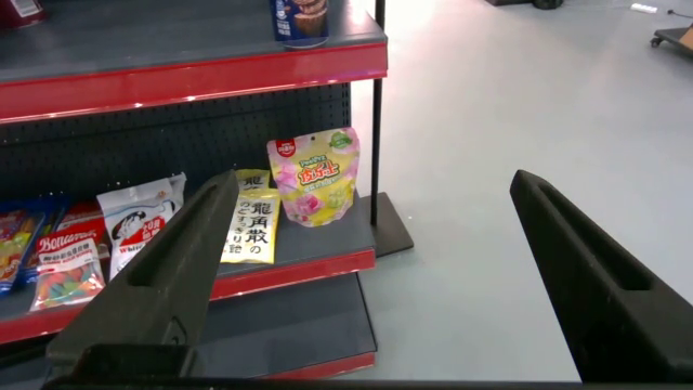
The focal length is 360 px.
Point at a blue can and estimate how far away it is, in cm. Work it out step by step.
Location: (309, 31)
Endpoints: (274, 24), (327, 24)
Size in the image = 327 - 274 = 53 px
True size ≈ 5.8 cm
Distance = focal length × true size / size in the image = 360 × 5.8 / 53 = 39.4 cm
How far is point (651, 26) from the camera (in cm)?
284.8
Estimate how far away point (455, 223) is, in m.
1.484
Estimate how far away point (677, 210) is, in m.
1.568
